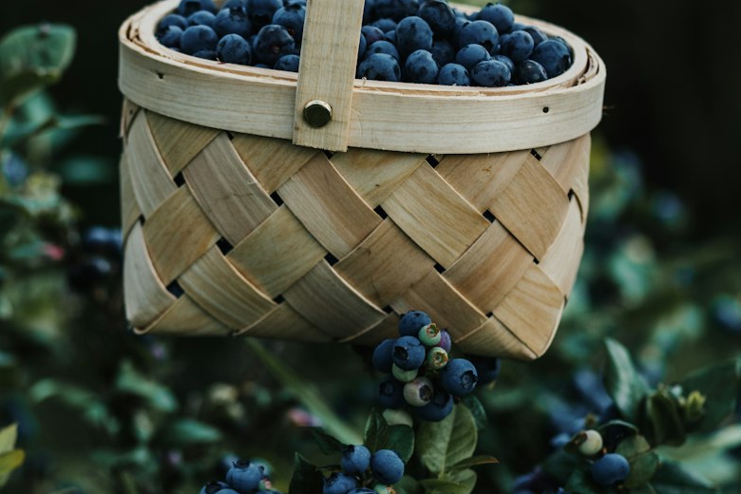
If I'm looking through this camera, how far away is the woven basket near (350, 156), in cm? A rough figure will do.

87 centimeters

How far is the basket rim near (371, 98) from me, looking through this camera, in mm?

853 millimeters

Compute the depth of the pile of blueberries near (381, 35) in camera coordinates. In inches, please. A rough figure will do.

36 inches

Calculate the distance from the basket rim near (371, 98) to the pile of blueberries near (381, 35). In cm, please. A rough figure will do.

7 centimeters

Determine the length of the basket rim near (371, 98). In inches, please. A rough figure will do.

8 inches

